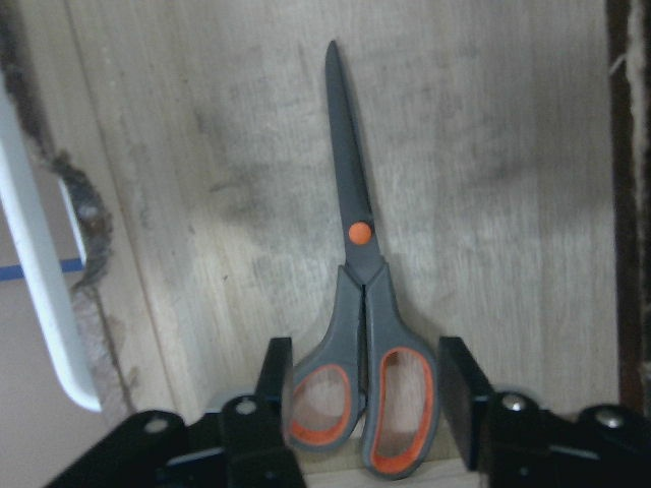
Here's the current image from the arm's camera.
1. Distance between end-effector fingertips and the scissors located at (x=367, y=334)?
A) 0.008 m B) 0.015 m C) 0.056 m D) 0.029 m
C
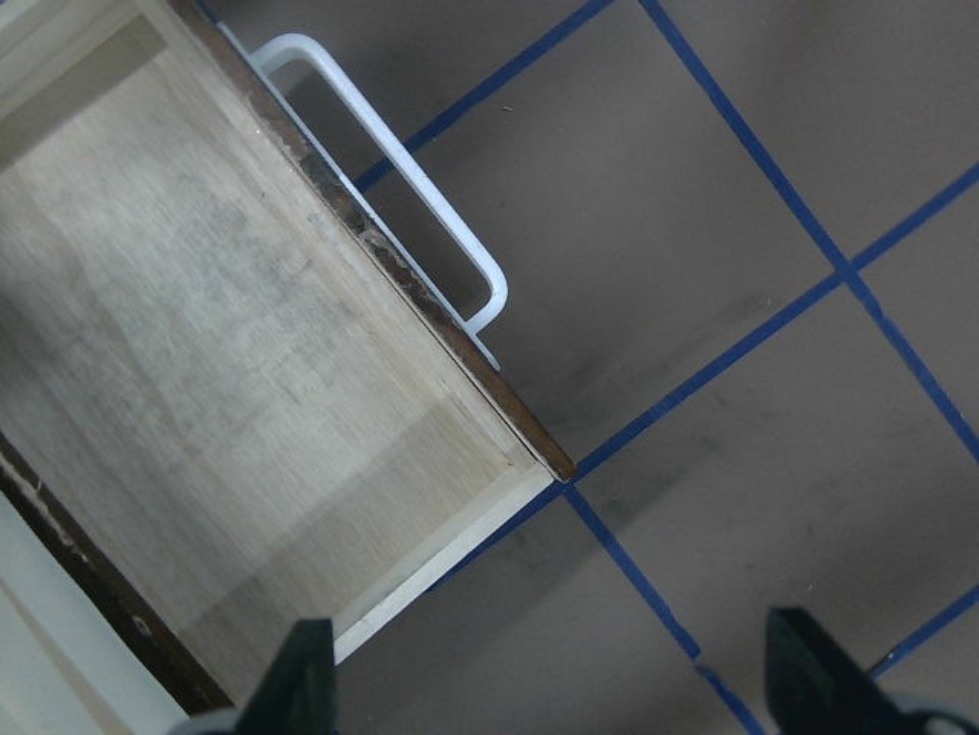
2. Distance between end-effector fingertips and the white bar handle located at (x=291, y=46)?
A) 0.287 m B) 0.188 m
A
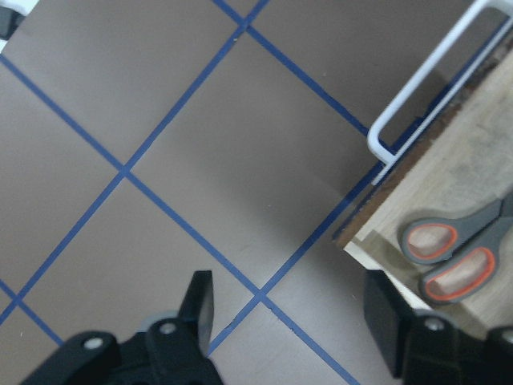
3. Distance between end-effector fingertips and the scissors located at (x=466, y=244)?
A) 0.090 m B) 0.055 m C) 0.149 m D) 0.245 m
D
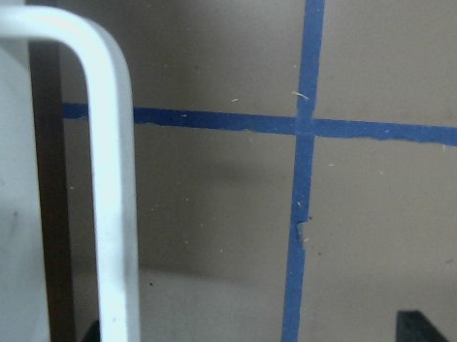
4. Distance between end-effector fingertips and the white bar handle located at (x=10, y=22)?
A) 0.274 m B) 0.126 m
B
